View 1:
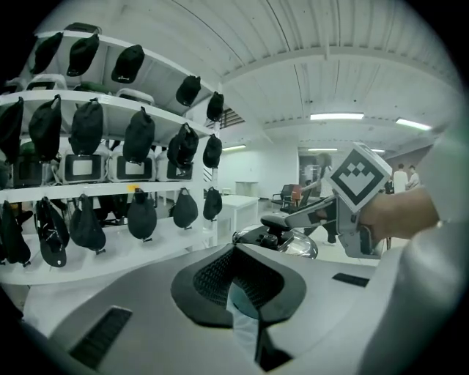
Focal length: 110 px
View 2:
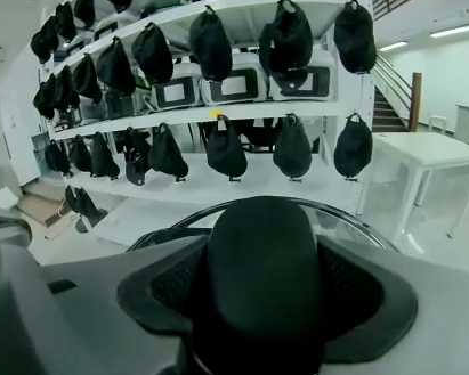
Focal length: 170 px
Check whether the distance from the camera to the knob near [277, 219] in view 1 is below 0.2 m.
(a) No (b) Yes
(a)
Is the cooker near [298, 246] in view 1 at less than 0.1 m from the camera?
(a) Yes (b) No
(b)
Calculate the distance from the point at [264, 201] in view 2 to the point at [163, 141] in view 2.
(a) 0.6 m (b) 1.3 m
(a)
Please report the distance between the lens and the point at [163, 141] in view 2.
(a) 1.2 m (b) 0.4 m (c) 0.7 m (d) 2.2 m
(c)
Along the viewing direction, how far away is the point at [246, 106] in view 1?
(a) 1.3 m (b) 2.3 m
(b)
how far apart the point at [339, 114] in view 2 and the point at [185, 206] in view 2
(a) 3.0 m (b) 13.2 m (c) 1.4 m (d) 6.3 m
(c)
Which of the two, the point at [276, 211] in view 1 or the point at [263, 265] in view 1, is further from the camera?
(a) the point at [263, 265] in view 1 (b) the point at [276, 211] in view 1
(b)
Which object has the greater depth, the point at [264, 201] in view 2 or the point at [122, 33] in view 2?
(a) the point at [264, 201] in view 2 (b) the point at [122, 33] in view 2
(b)
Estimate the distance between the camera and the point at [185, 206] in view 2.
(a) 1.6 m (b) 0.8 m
(a)
